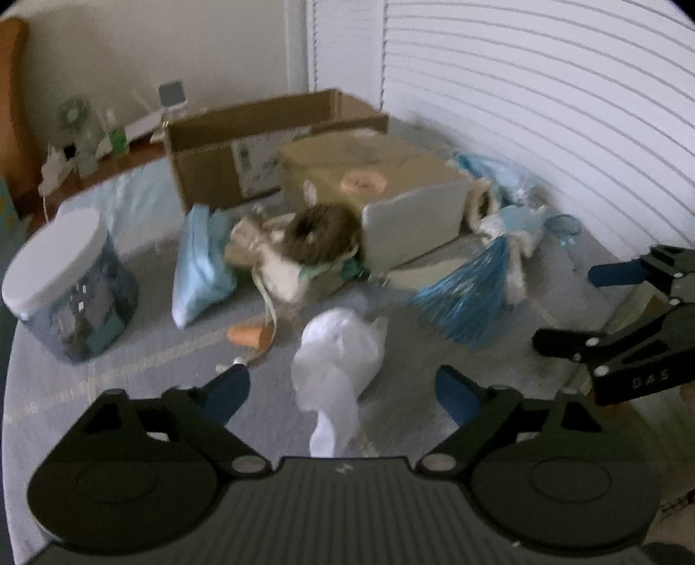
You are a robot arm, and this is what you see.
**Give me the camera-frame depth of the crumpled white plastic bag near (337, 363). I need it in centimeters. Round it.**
15 cm, roughly.

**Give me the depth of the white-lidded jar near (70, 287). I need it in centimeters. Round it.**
14 cm, roughly.

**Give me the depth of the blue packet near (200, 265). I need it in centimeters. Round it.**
18 cm, roughly.

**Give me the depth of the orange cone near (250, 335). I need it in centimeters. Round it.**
18 cm, roughly.

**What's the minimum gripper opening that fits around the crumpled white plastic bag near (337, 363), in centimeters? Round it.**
Approximately 4 cm.

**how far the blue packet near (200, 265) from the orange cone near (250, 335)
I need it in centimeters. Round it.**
They're about 5 cm apart.

